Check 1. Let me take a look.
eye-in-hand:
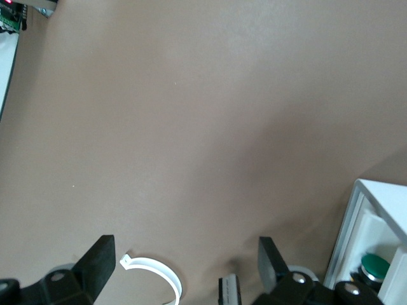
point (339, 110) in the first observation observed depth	0.37 m
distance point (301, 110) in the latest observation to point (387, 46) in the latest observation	0.13 m
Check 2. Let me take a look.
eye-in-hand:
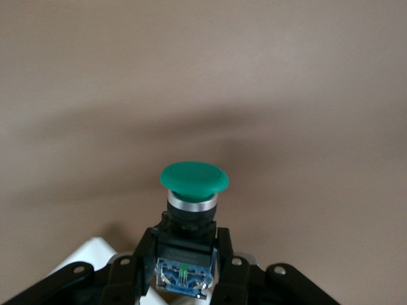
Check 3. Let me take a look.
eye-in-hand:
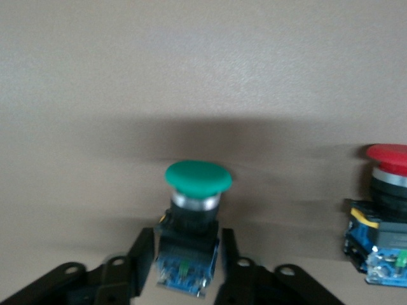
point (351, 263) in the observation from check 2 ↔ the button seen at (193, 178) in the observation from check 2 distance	0.38 m
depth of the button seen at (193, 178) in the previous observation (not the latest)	0.14 m
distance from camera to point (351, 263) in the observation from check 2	0.39 m
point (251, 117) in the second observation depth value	0.35 m
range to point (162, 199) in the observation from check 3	0.18 m
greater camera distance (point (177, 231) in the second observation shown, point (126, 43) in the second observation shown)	point (126, 43) in the second observation shown
